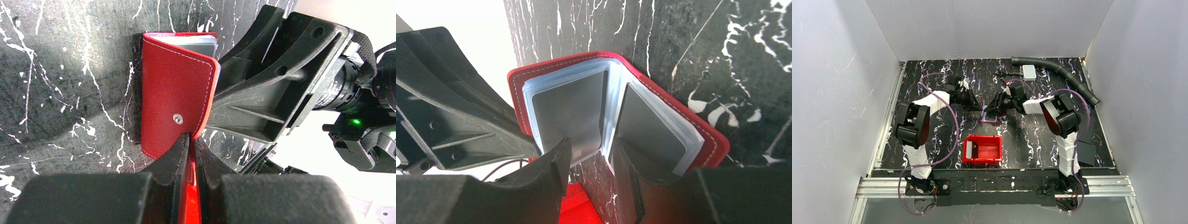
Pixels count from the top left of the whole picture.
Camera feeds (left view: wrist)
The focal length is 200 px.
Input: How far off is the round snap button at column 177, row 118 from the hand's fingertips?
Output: ~18 mm.
